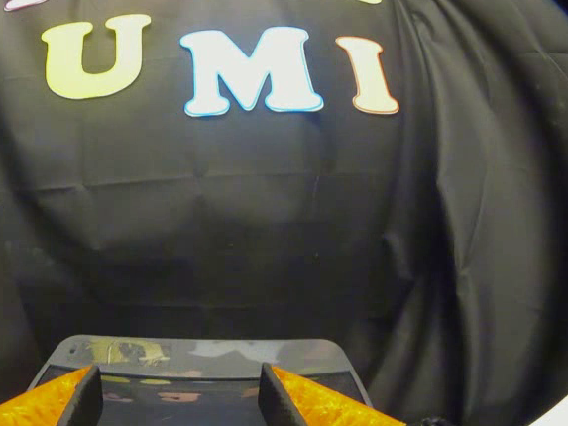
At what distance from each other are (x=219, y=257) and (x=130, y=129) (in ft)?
1.520

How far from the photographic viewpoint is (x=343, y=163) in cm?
89.6

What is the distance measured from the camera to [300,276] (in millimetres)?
911

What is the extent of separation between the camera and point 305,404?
0.111 m

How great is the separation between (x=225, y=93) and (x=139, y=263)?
0.577 m

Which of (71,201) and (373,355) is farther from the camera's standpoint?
(373,355)

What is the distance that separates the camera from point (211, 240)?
839mm

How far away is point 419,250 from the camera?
0.936 meters

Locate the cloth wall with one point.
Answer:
(485, 222)

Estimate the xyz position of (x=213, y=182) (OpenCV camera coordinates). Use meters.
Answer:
(-0.178, -0.091, 0.822)

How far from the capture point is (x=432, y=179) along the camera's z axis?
0.863 meters

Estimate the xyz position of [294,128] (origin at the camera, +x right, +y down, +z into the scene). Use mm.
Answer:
(40, -260, 853)

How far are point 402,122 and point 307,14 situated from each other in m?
0.468

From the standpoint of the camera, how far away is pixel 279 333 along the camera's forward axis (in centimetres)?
92.4

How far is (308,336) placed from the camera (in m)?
0.952

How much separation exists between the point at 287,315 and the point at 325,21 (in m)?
1.038

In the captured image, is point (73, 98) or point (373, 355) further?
point (373, 355)

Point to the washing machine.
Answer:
(187, 353)
